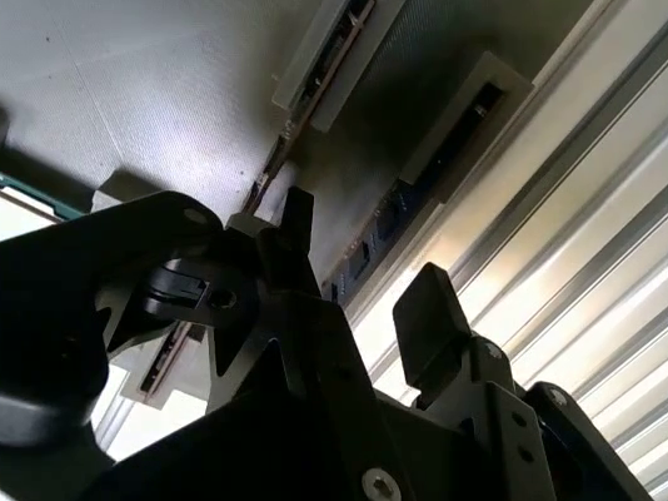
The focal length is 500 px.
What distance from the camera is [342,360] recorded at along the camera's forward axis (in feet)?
0.27

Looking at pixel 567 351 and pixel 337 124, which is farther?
pixel 567 351

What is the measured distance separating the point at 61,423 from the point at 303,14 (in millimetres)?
108

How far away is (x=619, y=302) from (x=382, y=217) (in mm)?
101

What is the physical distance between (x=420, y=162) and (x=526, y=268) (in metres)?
0.07

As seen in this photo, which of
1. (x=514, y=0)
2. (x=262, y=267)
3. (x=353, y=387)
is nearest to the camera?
(x=353, y=387)

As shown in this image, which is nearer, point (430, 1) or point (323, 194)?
point (430, 1)

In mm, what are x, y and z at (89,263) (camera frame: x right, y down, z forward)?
(-41, 2, 83)

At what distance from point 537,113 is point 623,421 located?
0.15 metres

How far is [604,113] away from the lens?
0.480 feet

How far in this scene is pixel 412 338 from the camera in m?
0.14

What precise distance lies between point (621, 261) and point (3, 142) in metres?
0.20

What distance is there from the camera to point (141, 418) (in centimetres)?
20.7

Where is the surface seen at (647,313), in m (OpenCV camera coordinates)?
(0.118, 0.024, 0.182)

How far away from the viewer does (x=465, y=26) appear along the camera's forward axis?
130 mm

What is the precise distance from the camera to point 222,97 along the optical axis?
13.7 centimetres

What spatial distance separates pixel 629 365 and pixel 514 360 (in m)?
0.05

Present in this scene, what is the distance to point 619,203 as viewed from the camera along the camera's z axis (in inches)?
6.32

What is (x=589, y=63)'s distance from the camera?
0.458 feet

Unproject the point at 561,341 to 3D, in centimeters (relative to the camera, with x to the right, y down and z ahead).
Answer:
(8.8, 3.5, 18.8)

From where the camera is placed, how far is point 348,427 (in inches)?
2.69

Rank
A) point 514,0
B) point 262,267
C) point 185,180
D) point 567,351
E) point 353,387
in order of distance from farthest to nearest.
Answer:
point 567,351 → point 185,180 → point 514,0 → point 262,267 → point 353,387

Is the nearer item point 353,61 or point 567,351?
point 353,61
